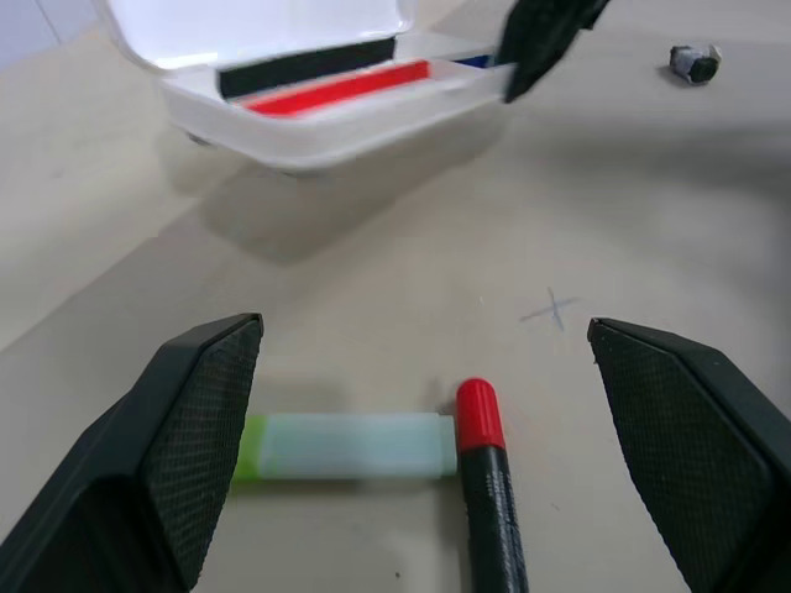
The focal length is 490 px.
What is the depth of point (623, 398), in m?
0.089
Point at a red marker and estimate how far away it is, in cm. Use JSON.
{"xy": [496, 540], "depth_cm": 14.9}
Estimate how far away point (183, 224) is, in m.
0.283
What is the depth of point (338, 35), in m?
0.311
